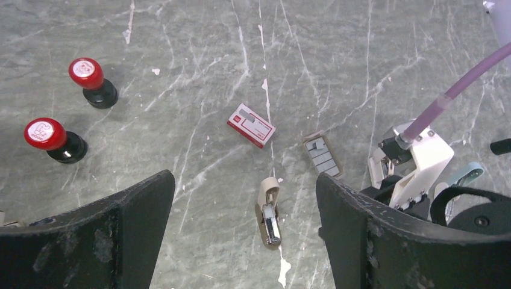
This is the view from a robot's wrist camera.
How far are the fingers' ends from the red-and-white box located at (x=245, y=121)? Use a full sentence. The gap from the gripper tips to the red-and-white box located at (x=245, y=121) is around 0.261 metres.
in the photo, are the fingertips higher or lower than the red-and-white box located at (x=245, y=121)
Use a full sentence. The fingertips are lower in the photo.
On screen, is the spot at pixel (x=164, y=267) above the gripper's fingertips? No.
